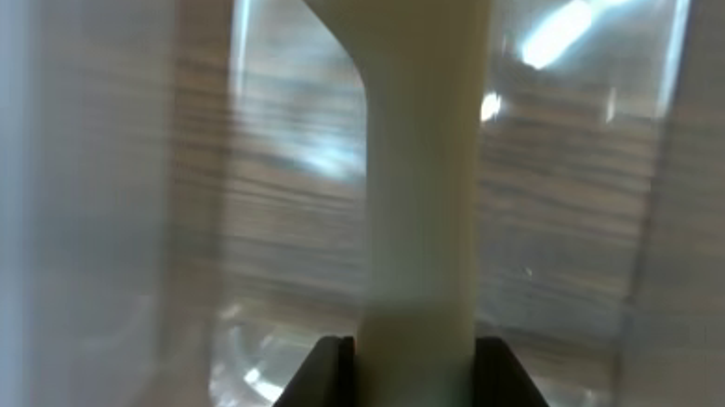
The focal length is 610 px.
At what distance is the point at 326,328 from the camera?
0.816ft

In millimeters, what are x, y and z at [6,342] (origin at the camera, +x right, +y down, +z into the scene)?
(-156, 61, 283)

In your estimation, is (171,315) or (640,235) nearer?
(640,235)

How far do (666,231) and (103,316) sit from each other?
23.1cm

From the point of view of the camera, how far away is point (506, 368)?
0.08 m

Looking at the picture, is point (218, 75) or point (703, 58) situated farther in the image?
point (218, 75)

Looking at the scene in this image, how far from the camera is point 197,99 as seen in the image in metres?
0.24

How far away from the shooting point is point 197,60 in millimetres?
235

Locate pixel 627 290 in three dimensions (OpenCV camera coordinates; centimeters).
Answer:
(9.9, 3.2, 22.0)

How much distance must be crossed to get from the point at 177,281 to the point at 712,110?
0.710ft

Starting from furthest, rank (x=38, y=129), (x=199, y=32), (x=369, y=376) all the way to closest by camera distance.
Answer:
1. (x=38, y=129)
2. (x=199, y=32)
3. (x=369, y=376)

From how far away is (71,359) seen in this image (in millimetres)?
278

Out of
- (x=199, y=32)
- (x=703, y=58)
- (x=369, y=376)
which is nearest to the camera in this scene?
(x=369, y=376)

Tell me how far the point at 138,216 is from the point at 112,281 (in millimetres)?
32

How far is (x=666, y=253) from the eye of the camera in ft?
0.70

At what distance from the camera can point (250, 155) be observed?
23.9 centimetres

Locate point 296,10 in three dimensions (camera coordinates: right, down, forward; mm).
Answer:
(-24, -72, 222)

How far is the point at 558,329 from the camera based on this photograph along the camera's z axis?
0.751 ft

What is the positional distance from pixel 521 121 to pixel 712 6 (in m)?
0.08

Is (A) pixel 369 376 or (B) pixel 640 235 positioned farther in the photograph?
(B) pixel 640 235

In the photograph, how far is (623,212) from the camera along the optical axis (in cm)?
21.4

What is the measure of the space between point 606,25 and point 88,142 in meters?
0.21
